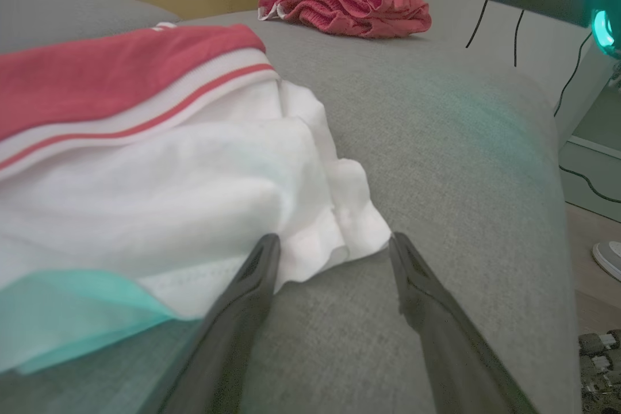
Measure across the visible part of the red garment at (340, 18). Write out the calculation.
True span ≈ 21.4 cm
Opposite edges: (260, 18), (430, 18)
Span in pixels = 430 - 260 = 170 px
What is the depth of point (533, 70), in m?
0.796
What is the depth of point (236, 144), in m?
0.098
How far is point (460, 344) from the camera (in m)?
0.064
